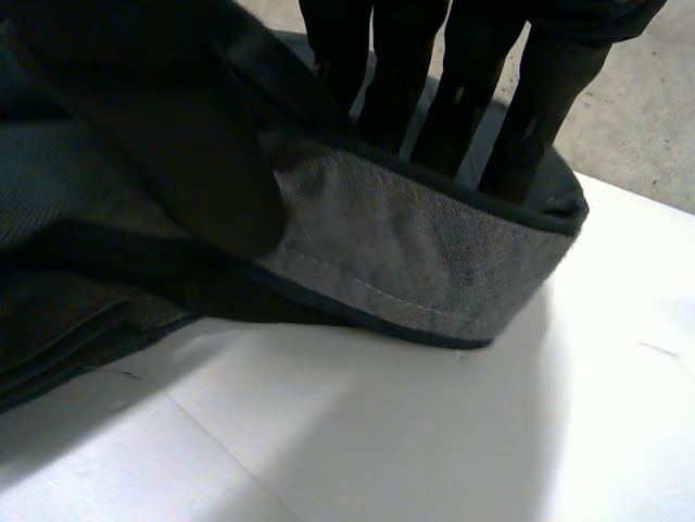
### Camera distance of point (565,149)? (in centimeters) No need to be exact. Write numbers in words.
Fifty centimetres.

